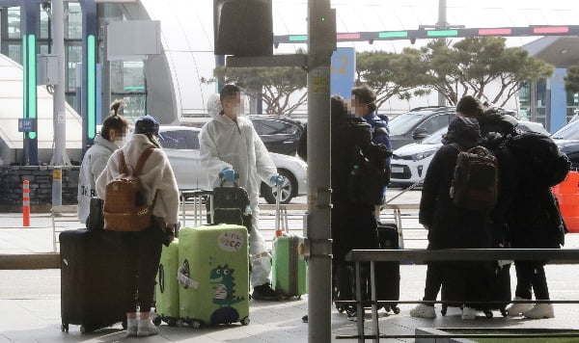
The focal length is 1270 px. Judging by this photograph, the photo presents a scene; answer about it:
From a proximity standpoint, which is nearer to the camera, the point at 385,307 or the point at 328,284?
the point at 328,284

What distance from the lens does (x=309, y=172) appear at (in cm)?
732

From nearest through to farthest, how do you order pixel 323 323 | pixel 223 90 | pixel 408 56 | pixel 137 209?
pixel 323 323 → pixel 137 209 → pixel 223 90 → pixel 408 56

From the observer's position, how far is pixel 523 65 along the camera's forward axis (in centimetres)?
5375

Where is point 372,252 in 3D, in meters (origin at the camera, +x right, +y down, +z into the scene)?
(0.44, 0.43, 6.69)

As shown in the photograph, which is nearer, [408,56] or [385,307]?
[385,307]

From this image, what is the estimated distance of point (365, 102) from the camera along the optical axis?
34.4 feet

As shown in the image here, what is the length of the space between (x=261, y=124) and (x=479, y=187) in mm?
24317

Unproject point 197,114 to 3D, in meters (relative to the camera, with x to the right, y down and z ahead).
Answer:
(-4.61, -2.87, 63.25)

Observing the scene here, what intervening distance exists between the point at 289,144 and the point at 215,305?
77.9 ft

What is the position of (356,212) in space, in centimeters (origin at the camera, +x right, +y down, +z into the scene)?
(53, 33, 1008)

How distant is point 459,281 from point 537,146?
126 centimetres

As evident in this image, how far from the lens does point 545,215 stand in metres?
10.2

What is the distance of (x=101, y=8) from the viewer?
167ft

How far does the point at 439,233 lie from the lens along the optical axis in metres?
10.0

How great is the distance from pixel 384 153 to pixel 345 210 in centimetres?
56

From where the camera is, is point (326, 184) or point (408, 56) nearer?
point (326, 184)

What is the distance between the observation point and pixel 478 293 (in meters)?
10.0

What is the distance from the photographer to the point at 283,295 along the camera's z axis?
38.3ft

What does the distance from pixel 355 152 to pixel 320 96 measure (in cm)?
278

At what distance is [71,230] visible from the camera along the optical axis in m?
9.84

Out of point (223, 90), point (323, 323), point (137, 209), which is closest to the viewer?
point (323, 323)

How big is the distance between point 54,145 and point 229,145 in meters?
17.4
